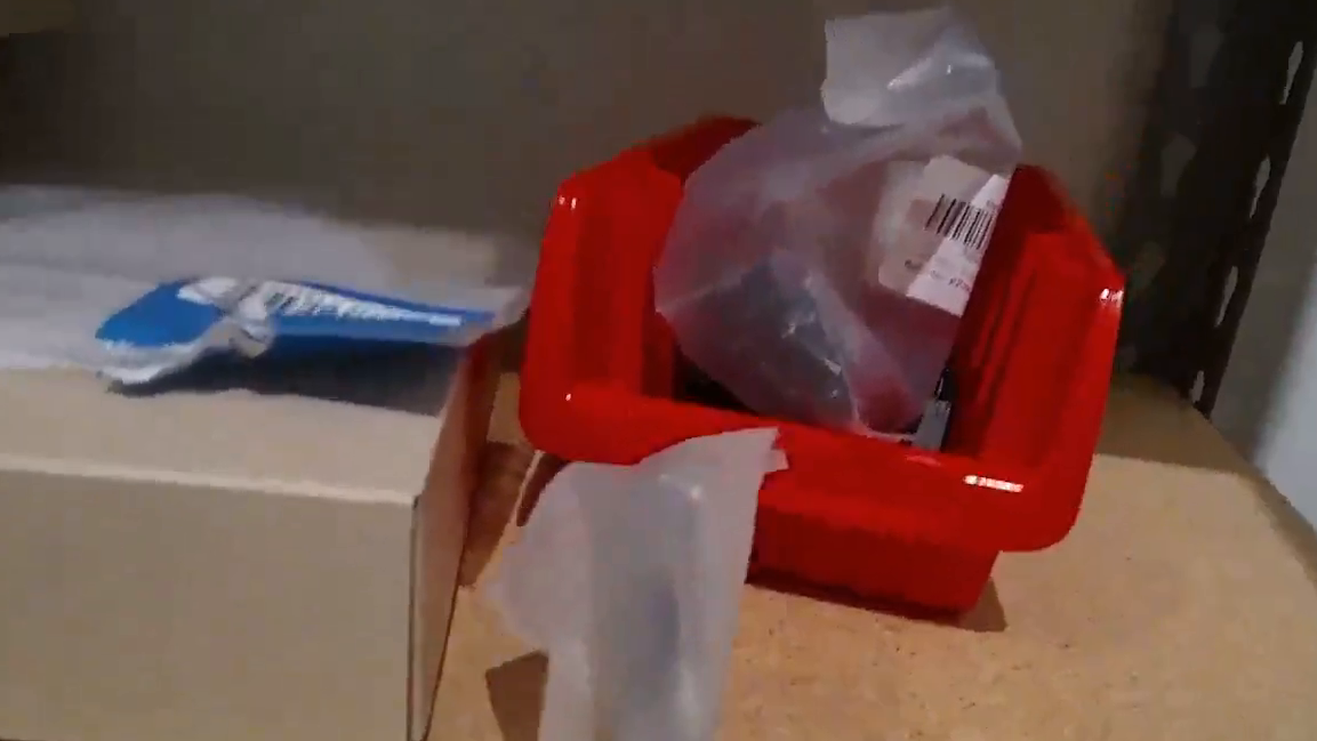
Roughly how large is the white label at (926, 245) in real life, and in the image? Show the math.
Real size ≈ 2.8 cm
Opposite edges: (908, 297), (958, 159)
Size in the image = √((958 - 908)² + (297 - 159)²) = 147 px
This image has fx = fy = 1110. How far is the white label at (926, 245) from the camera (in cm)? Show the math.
Distance = focal length · real size / size in the image = 1110 · 2.8 / 147 = 21.1 cm
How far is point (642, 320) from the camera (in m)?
0.234
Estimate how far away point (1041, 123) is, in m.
0.386
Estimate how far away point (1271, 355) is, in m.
0.417
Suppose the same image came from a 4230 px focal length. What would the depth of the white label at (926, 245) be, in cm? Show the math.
Distance = focal length · real size / size in the image = 4230 · 2.8 / 147 = 80.6 cm
